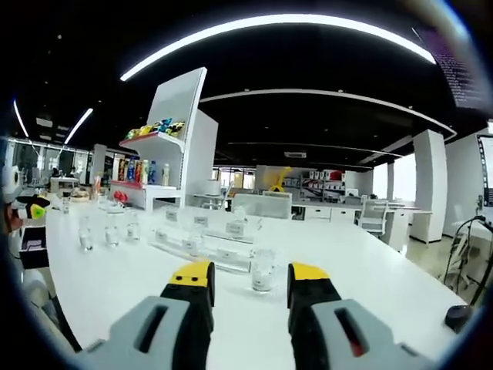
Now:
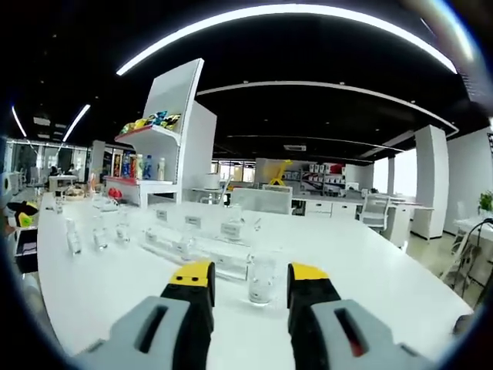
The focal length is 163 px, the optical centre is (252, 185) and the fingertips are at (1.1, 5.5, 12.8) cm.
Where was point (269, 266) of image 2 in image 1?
[270, 256]
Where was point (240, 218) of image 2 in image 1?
[244, 218]
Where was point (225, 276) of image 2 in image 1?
[229, 269]
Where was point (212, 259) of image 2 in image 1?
[219, 254]
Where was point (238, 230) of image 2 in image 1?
[242, 228]
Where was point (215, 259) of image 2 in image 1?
[221, 255]
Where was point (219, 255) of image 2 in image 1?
[225, 251]
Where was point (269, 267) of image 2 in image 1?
[269, 257]
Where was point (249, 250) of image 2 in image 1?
[251, 246]
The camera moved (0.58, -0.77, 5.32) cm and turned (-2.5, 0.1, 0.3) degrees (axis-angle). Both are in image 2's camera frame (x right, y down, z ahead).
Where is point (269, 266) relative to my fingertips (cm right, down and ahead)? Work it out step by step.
In image 1: (270, 256)
Lens distortion: too large to triangulate
Estimated depth ~ 23.5 cm
Right of the camera ~ 2.7 cm
Down from the camera ~ 12.9 cm
From the fingertips = (right, down, depth) - fingertips = (2.7, 12.9, 23.5) - (1.1, 5.5, 12.8) = (1.6, 7.4, 10.7) cm
Is that point where the fingertips would close? no
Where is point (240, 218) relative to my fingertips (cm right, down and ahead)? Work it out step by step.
In image 1: (244, 218)
Lens distortion: small
Without the rotation = (244, 218) rotated by (2.5, -0.1, -0.3) degrees = (244, 211)
Disparity in y = 211 - 218 = -7 px, too small to triangulate
Estimated depth ~ 38.7 cm
Right of the camera ~ -2.9 cm
Down from the camera ~ 8.0 cm
From the fingertips = (right, down, depth) - fingertips = (-2.9, 8.0, 38.7) - (1.1, 5.5, 12.8) = (-4.0, 2.5, 25.9) cm
Is that point where the fingertips would close? no
